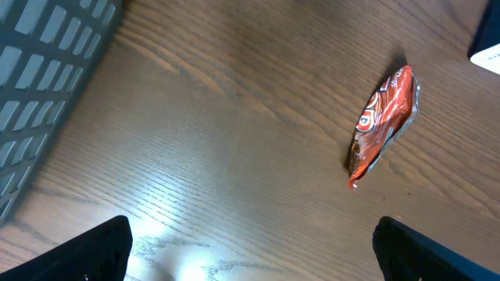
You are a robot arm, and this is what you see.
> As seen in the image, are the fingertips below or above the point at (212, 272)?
Above
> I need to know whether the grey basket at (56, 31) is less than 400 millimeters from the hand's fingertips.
Yes
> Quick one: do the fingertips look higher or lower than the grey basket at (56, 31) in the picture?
Lower
